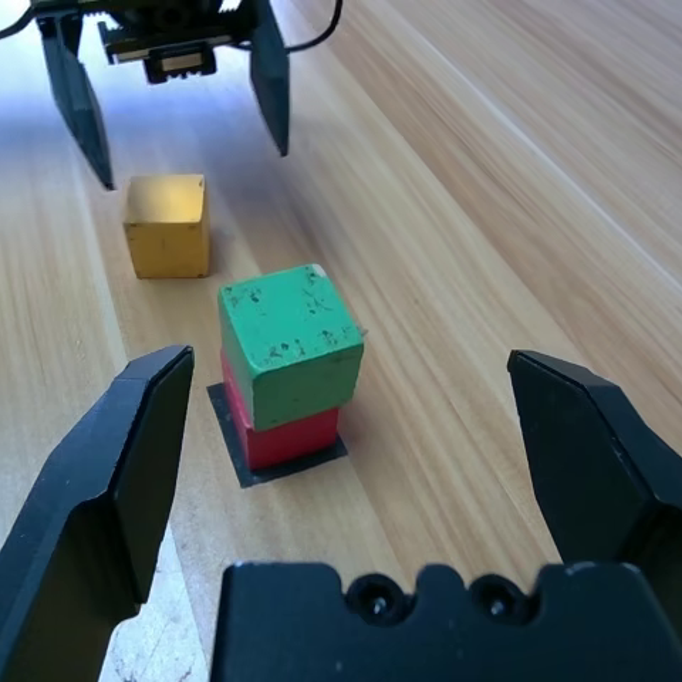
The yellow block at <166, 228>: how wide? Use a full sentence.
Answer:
The real width of the yellow block at <166, 228> is roughly 1.7 inches.
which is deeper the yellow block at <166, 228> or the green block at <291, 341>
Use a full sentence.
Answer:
As for the yellow block at <166, 228> and the green block at <291, 341>, the farther away is the yellow block.
